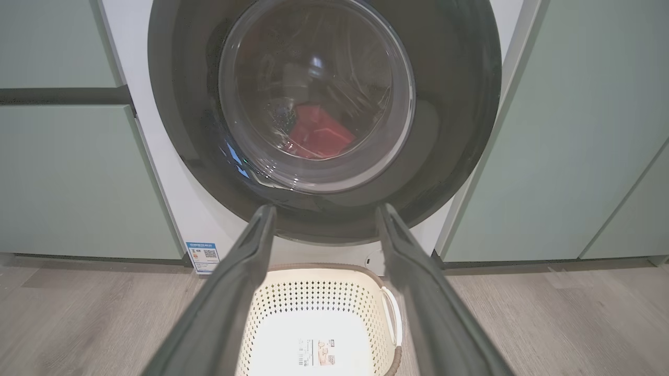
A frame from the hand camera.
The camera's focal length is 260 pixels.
<question>Which is closest to the camera between the surface at x=129, y=34 and the surface at x=481, y=181?</question>
<answer>surface at x=129, y=34</answer>
<question>does the camera sit more than 35cm from the surface at x=376, y=353
Return a boolean.</question>
<answer>True</answer>
<question>Given 30cm, is the red clothes at x=319, y=132 nearer the camera than that? Return a boolean.</question>
<answer>False</answer>
<question>Would the surface at x=178, y=270 be farther from the viewpoint than the surface at x=368, y=66? Return a boolean.</question>
<answer>True</answer>
<question>Work out how far the surface at x=348, y=195 is from the camera's viewpoint. Report lengths in cm. Just the number.</question>
<answer>47.9</answer>
